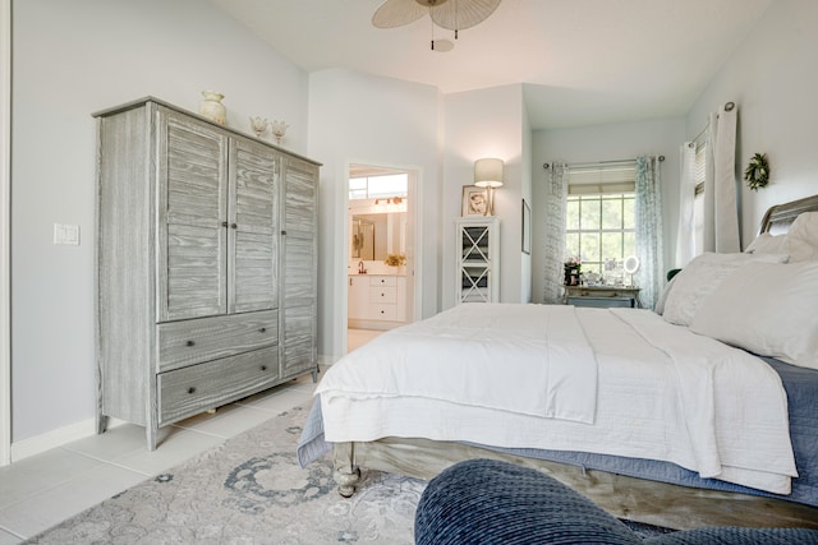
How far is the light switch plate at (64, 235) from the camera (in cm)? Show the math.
Edge pixels: (53, 234), (80, 234)
Physical span ≈ 14.5 cm
Apparent span = 80 − 53 = 27 px
Focal length ≈ 410 px
Depth = focal length × physical span / apparent span = 410 × 14.5 / 27 = 220.2 cm
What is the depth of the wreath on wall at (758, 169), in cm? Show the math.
Edge pixels: (756, 152), (756, 190)
Physical span ≈ 27.6 cm
Apparent span = 190 − 152 = 38 px
Depth = focal length × physical span / apparent span = 410 × 27.6 / 38 = 297.8 cm
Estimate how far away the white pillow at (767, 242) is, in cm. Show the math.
Edge pixels: (744, 252), (784, 251)
Physical span ≈ 22.0 cm
Apparent span = √((784 − 744)² + (252 − 251)²) = 40 px
Depth = focal length × physical span / apparent span = 410 × 22.0 / 40 = 225.5 cm
